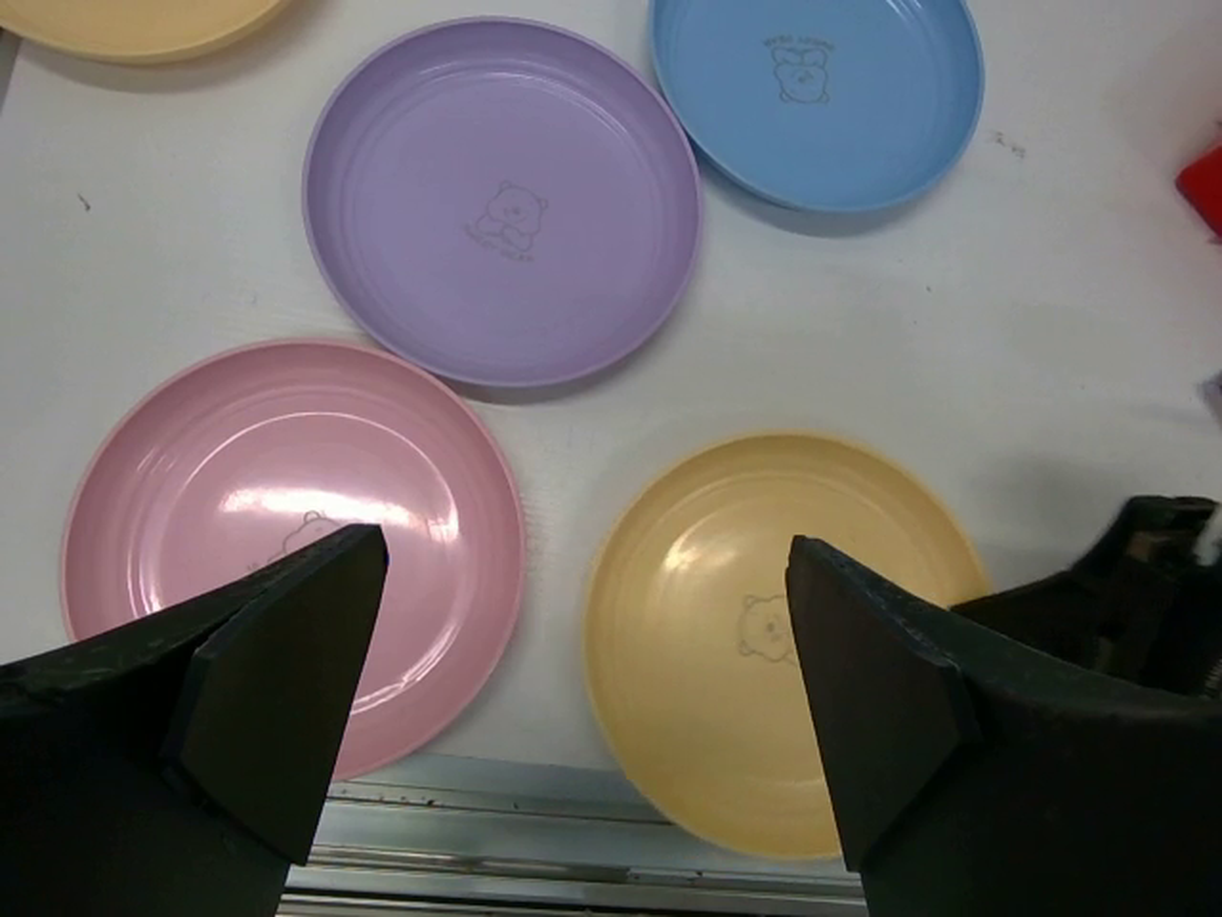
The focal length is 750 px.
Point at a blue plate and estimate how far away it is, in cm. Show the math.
Pixel: (833, 106)
Endpoints: (673, 106), (980, 106)
Size in pixels = 980 - 673 = 307 px
Physical size ~ 18.2 cm
Distance from the camera = focal length * physical size / size in pixels = 750 * 18.2 / 307 = 44.5 cm
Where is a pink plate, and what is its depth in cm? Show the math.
Pixel: (287, 440)
Endpoints: (113, 433), (504, 641)
Size in pixels = sqrt((504 - 113)**2 + (641 - 433)**2) = 443 px
Physical size ~ 19.6 cm
Distance from the camera = focal length * physical size / size in pixels = 750 * 19.6 / 443 = 33.2 cm
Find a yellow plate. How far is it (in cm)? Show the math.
Pixel: (694, 679)
Endpoints: (659, 806), (862, 449)
Size in pixels = sqrt((862 - 659)**2 + (806 - 449)**2) = 411 px
Physical size ~ 20.1 cm
Distance from the camera = focal length * physical size / size in pixels = 750 * 20.1 / 411 = 36.7 cm
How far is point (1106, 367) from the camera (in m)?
0.44
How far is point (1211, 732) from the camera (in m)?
0.04
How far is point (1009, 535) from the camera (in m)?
0.41
